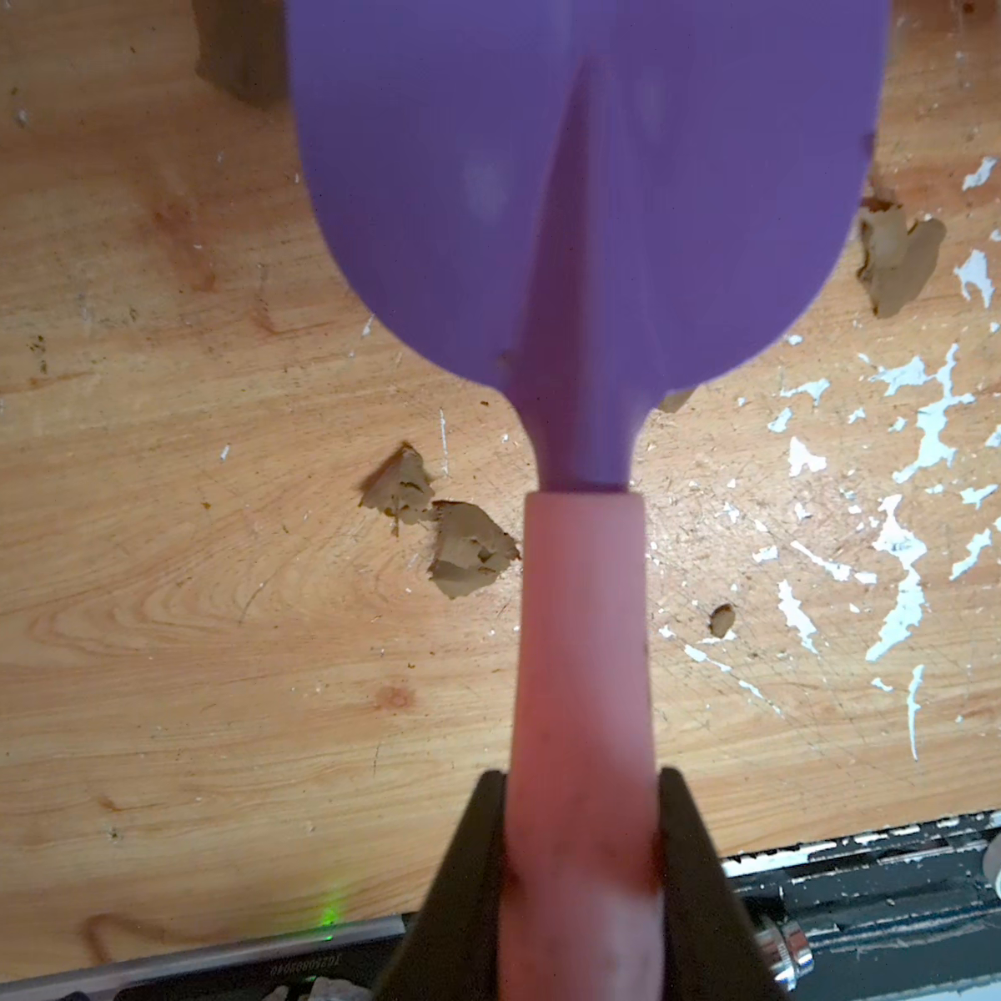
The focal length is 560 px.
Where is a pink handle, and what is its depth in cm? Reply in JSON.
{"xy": [582, 881], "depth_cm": 6.4}
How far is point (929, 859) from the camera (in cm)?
28.5
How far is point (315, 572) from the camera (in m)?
0.209
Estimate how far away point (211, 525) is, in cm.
20.1
